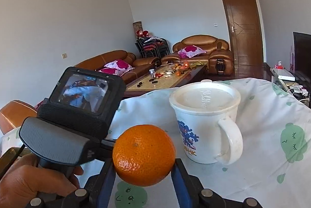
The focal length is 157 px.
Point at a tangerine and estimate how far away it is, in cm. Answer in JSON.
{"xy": [144, 154], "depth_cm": 10.0}
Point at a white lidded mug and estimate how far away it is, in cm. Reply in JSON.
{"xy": [207, 122], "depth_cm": 17.1}
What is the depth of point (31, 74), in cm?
206.6
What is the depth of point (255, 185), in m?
0.152
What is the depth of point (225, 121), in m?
0.161
